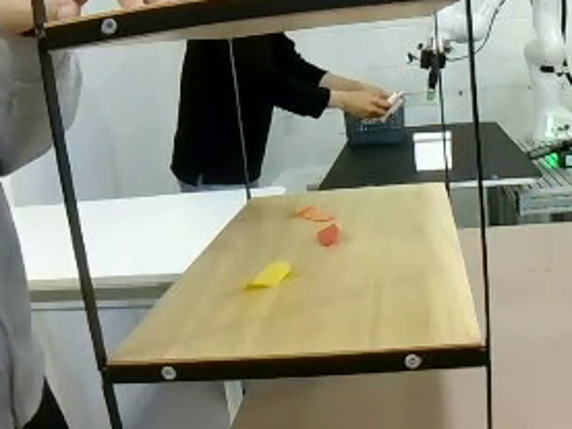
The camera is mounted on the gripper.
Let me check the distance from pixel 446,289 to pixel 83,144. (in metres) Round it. 2.19 metres
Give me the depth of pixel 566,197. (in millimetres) 1931 millimetres
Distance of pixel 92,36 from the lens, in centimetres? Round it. 35 centimetres
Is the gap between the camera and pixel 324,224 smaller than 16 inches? no
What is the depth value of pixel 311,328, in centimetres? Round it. 40 centimetres
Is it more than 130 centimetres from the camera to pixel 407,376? no
